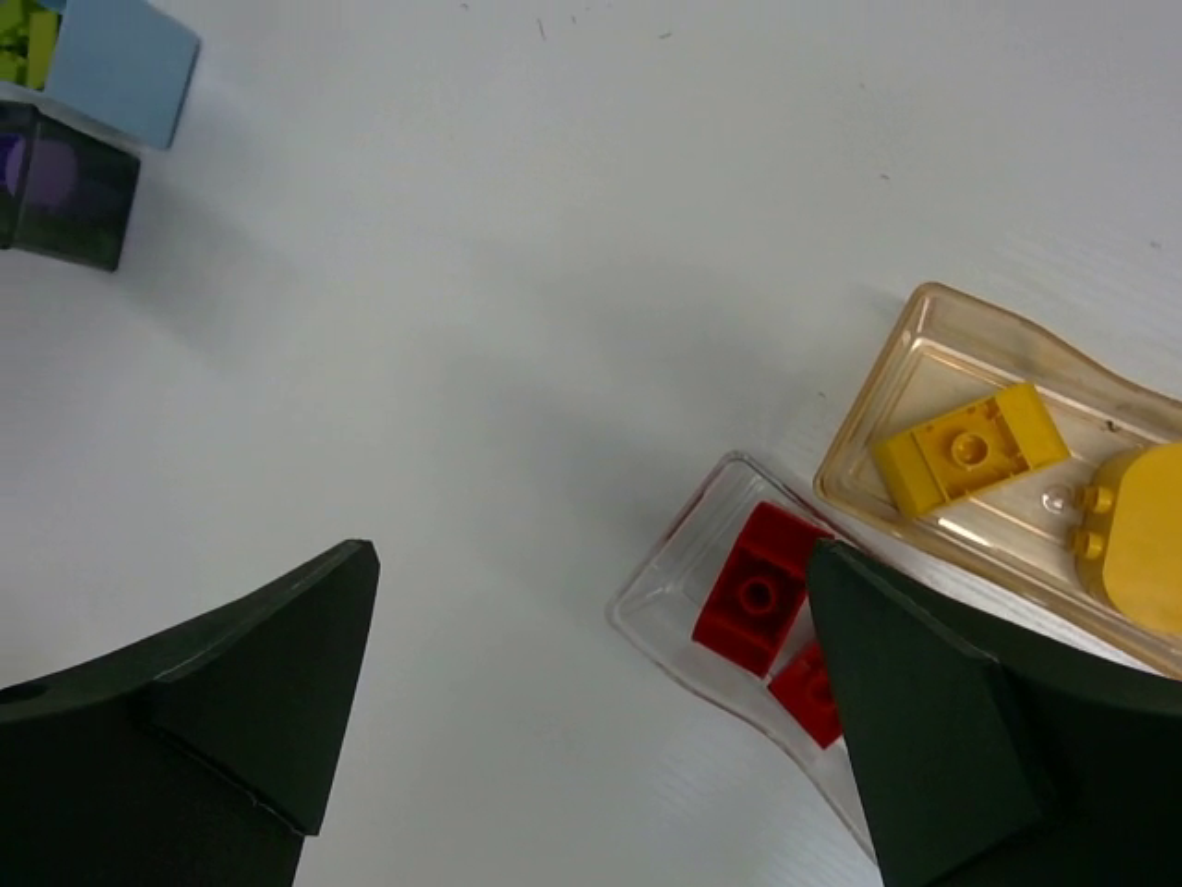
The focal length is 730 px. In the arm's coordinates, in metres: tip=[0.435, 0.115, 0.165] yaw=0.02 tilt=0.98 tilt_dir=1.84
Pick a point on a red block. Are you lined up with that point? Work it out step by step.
Red block: at (758, 599)
Spot straight below the gripper: (733, 534)
Gap right in the picture ≈ 0.015 m
Gap up in the picture ≈ -0.023 m
Picture right, in the arm's axes = (cos(yaw), sin(yaw)) = (cos(0.02), sin(0.02)) = (1.000, 0.020)
Picture up, in the arm's axes = (-sin(yaw), cos(yaw)) = (-0.020, 1.000)
Move = gap right * picture right + gap up * picture up = 0.015 * (1.000, 0.020) + (-0.023) * (-0.020, 1.000) = (0.015, -0.023) m
New position = tip + move = (0.435, 0.115) + (0.015, -0.023) = (0.450, 0.092) m
Distance to move = sqrt(0.015^2 + (-0.023)^2) = 0.027 m
Lined up (within 0.02 m)? 0.027 >= 0.02, so no
